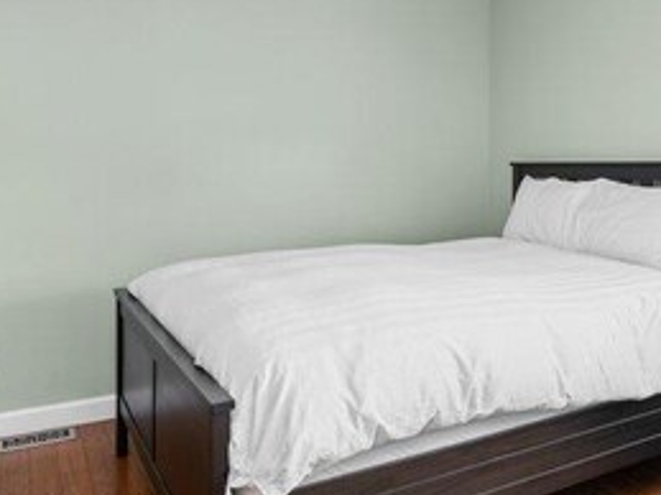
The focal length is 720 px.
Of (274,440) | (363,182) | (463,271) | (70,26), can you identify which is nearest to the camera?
(274,440)

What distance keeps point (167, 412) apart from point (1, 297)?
63.8 inches

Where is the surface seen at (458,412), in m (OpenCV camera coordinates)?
(0.38, 0.46, 2.09)

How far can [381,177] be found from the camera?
445 centimetres

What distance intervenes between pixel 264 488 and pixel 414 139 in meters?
2.99

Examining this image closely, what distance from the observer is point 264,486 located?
1901mm

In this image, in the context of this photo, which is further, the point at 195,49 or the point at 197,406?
the point at 195,49

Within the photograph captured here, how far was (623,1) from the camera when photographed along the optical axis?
3.47 metres

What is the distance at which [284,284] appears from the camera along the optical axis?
2.63m

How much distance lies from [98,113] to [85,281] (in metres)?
0.81

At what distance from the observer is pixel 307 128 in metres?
4.23

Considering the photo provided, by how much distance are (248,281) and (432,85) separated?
2362mm

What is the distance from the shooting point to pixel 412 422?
203 cm

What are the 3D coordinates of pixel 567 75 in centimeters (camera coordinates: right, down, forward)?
(137, -99, 393)

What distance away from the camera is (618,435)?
247 centimetres

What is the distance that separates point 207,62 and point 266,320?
2189 mm

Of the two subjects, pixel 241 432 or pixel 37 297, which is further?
pixel 37 297

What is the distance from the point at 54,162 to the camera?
3.73m

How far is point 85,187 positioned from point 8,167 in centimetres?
33

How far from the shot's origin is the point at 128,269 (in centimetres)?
390

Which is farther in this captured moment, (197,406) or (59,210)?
(59,210)

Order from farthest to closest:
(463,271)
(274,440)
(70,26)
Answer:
1. (70,26)
2. (463,271)
3. (274,440)

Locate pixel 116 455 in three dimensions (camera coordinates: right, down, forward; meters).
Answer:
(-0.86, 0.86, 3.46)
